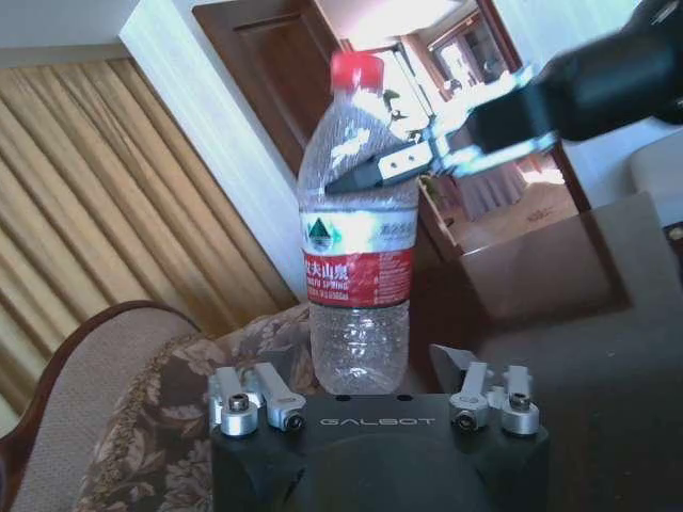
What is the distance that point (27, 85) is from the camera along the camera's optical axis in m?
2.16

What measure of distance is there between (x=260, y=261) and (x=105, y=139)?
116.2 cm

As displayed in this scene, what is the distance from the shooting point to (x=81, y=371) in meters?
1.41

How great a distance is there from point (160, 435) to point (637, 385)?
1.31 m

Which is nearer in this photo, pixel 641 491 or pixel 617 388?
pixel 641 491

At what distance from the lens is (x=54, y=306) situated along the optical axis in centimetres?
192.9

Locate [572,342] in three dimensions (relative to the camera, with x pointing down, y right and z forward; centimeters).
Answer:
(8.0, 22.4, 40.8)

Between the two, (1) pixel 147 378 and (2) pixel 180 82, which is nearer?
(1) pixel 147 378

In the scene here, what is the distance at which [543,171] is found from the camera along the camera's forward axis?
3863mm

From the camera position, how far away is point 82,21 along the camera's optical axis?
77.03 inches

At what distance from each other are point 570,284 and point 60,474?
4.847ft

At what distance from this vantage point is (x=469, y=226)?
12.183ft

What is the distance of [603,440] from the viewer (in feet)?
0.99

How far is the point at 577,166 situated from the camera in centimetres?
222.4

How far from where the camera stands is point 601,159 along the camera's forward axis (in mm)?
2116

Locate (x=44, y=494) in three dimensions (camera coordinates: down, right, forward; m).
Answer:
(0.680, -0.872, 1.216)

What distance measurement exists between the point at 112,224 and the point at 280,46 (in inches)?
51.03

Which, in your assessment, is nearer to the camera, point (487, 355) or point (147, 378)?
point (487, 355)

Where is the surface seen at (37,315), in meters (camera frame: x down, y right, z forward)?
(0.242, -1.377, 1.876)

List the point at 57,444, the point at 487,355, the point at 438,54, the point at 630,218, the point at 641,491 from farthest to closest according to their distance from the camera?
the point at 438,54, the point at 57,444, the point at 630,218, the point at 487,355, the point at 641,491

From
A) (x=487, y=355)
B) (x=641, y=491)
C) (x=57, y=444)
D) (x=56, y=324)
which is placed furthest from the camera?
(x=56, y=324)

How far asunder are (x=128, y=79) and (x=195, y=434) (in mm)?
2276

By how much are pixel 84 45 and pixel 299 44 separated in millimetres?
1153
